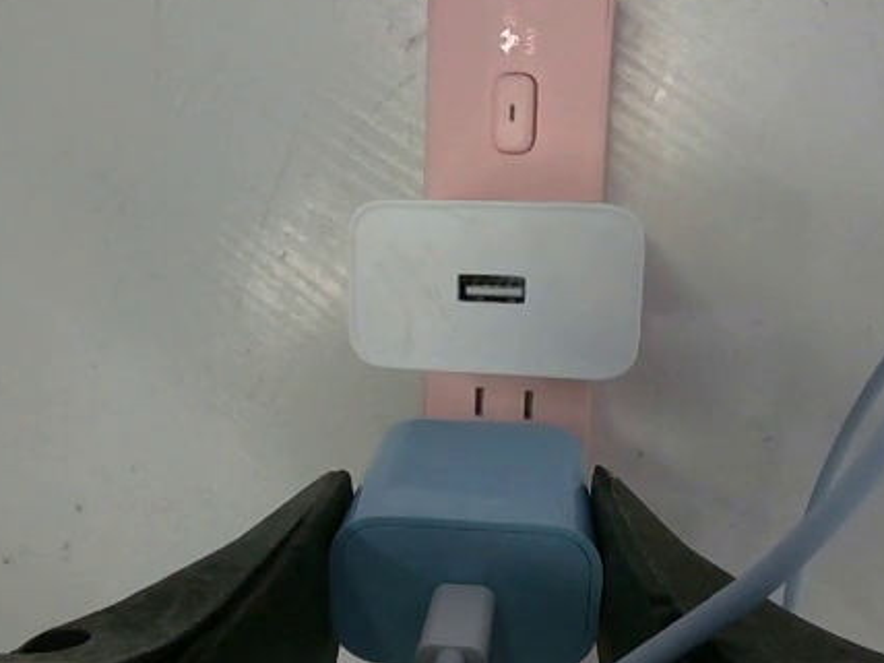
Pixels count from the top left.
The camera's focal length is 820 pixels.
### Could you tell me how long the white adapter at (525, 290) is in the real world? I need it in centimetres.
Roughly 5.3cm

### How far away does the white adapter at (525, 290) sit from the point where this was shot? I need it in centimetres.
Roughly 14.6cm

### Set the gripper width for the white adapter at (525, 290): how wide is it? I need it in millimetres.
Roughly 30mm

